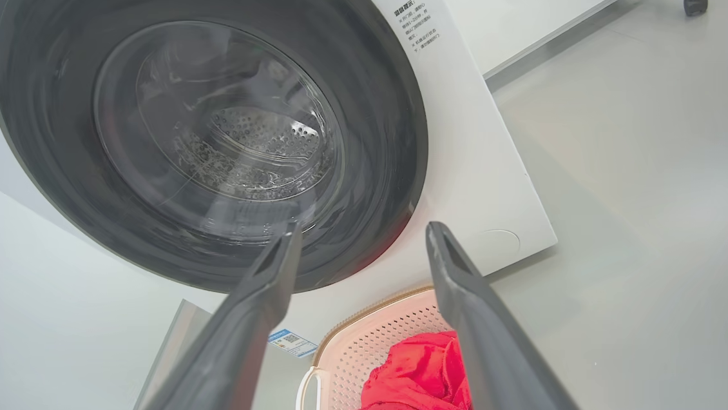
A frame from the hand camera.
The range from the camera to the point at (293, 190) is 0.48 metres.
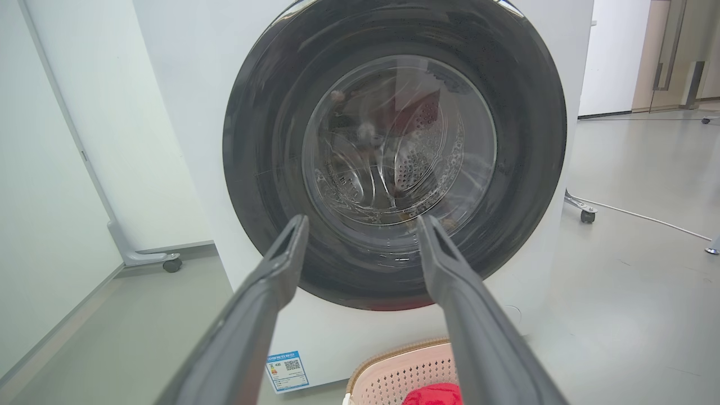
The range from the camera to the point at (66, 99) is 0.86 metres.
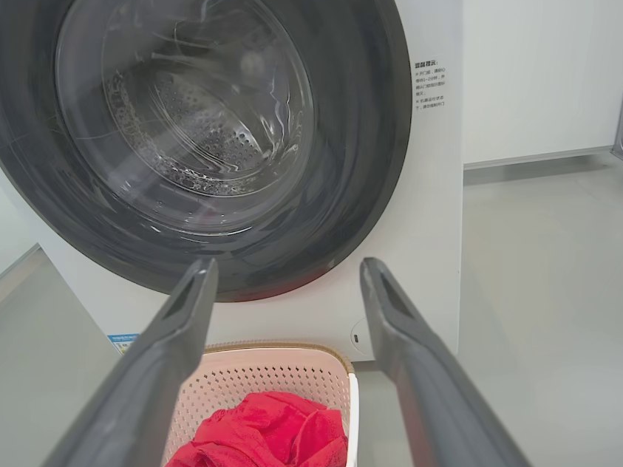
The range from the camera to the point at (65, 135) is 0.45 metres.
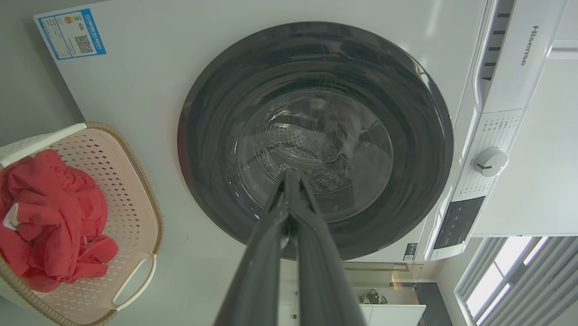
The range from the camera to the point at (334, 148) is 0.46 metres.
